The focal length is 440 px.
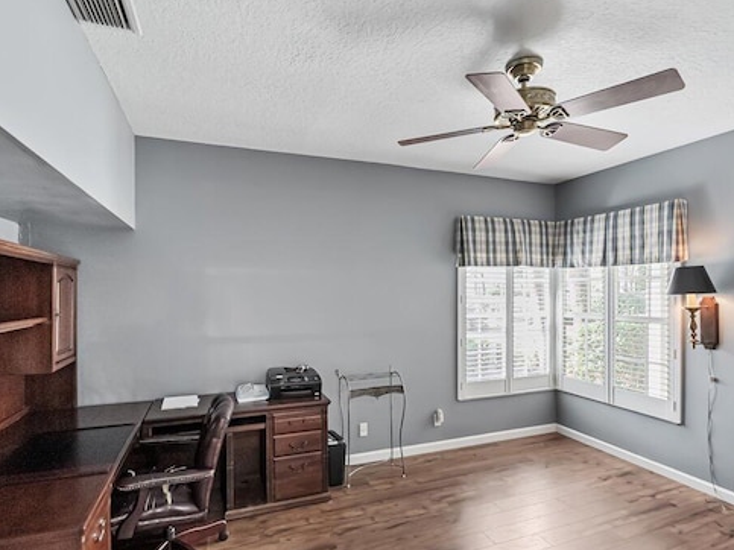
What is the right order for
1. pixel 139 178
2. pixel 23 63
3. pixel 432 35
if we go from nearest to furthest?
pixel 23 63
pixel 432 35
pixel 139 178

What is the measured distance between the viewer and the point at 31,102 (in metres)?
1.42

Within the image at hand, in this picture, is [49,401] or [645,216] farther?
[645,216]

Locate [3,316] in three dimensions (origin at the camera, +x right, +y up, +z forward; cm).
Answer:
(-203, -23, 242)

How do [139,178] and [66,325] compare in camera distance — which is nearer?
[66,325]

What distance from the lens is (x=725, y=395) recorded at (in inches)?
130

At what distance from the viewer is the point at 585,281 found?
14.7 feet

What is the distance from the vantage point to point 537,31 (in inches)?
79.4

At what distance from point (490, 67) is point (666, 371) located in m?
3.00

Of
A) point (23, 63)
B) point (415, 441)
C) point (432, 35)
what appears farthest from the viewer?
point (415, 441)

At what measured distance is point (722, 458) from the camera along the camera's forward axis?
10.9 ft

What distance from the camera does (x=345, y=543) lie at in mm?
2746

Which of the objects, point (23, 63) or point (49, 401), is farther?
point (49, 401)

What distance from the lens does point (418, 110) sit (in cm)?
290

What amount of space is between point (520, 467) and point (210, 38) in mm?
3970

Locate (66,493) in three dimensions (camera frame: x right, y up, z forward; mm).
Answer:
(-1237, -897, 1774)

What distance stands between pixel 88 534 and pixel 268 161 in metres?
2.87

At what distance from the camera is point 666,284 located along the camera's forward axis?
12.2 feet

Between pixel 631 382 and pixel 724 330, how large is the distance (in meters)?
0.92

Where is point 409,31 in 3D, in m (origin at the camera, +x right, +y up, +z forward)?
(0.19, 1.12, 2.02)

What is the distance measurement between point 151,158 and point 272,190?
961 mm

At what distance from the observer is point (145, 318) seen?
3370 millimetres

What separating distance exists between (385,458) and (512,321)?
193 centimetres
